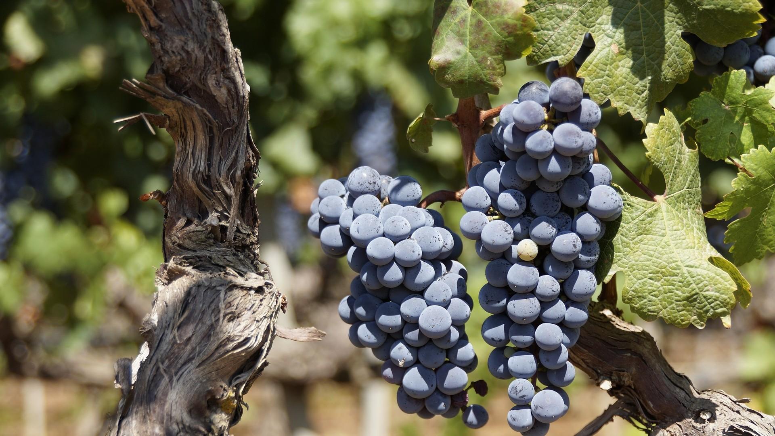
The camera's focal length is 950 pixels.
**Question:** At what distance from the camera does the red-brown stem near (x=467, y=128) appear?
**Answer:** Roughly 436 millimetres.

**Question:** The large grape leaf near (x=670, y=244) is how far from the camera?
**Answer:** Roughly 410 millimetres.

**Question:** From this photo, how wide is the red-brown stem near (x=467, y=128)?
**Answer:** Roughly 10 millimetres.

